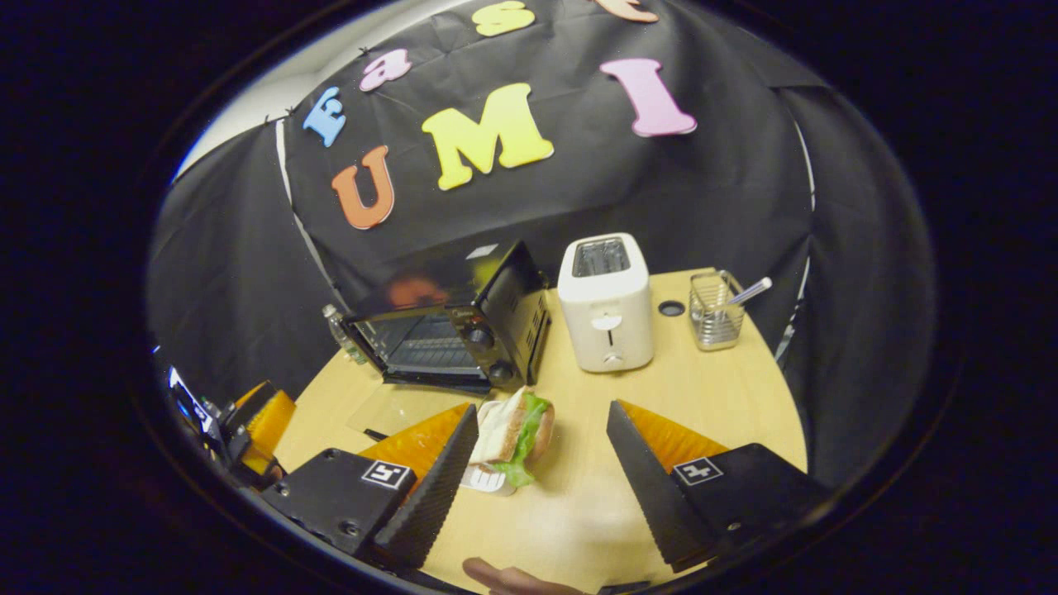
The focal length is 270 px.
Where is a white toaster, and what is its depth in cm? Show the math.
Location: (604, 278)
Edges: (561, 306), (650, 299)
Apparent size = √((650 − 561)² + (306 − 299)²) = 89 px
True size ≈ 10.9 cm
Distance from the camera = focal length × true size / apparent size = 270 × 10.9 / 89 = 33.1 cm
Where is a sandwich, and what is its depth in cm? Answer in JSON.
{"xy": [516, 420], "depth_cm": 22.6}
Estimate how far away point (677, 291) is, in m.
0.526
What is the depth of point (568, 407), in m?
0.328
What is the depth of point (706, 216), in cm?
53.5
